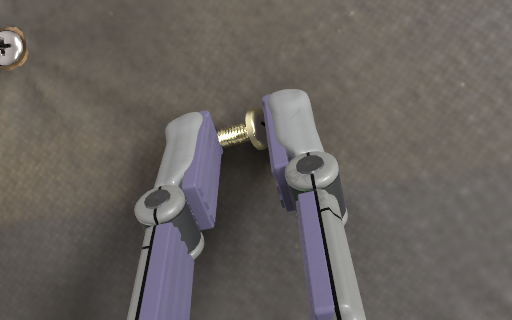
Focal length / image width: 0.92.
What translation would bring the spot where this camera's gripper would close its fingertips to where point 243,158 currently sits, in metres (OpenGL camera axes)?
(0.000, -0.001, -0.024)

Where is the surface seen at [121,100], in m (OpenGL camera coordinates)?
(-0.045, 0.020, -0.159)

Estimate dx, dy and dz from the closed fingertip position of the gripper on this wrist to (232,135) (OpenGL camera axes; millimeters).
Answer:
(-3, 6, -12)

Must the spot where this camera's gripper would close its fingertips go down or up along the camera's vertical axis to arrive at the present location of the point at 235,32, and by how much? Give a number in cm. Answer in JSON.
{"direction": "up", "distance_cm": 4.1}

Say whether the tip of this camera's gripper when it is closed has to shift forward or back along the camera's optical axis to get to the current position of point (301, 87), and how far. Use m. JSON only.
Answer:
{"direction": "forward", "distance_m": 0.023}

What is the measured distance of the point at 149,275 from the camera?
3.57 inches

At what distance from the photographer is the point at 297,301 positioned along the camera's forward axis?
5.94 inches

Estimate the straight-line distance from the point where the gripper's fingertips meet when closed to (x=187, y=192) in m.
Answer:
0.023

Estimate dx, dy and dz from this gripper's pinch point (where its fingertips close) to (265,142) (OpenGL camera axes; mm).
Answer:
(7, 4, -9)

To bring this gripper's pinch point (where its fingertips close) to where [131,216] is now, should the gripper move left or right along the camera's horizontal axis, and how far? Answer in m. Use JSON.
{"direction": "left", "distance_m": 0.038}

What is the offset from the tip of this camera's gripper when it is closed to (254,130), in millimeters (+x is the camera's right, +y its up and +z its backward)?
(3, 7, -5)

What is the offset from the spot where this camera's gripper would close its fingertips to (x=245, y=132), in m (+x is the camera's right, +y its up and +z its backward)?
(0.001, 0.007, -0.010)

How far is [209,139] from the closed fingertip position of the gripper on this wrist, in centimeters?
1.0

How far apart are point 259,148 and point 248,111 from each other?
0.011 metres

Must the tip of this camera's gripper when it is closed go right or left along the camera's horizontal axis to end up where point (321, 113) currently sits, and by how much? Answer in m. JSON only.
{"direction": "right", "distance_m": 0.025}

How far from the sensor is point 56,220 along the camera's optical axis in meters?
0.162

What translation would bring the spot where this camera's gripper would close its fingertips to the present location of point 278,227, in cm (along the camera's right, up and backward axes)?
(1.1, -2.3, -2.3)

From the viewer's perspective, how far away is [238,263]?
0.154m

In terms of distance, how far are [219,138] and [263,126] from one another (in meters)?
0.015
